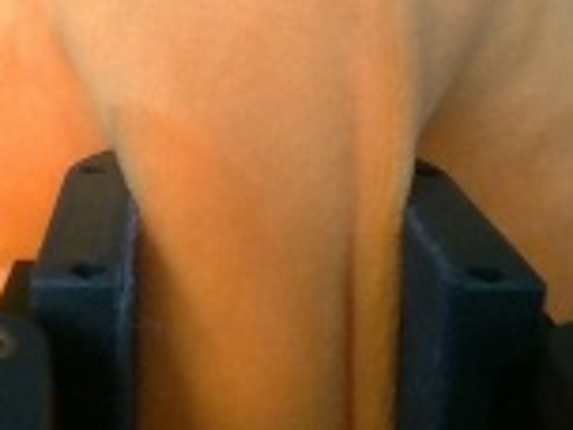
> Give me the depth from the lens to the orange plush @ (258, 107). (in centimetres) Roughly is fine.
approximately 9 cm
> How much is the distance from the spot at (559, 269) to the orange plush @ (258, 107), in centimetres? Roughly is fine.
approximately 7 cm
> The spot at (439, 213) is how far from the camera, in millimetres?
approximately 90 mm
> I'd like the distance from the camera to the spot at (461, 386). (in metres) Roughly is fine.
approximately 0.08 m
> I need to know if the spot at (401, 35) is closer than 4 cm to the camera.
no
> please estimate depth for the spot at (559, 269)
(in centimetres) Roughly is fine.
approximately 13 cm
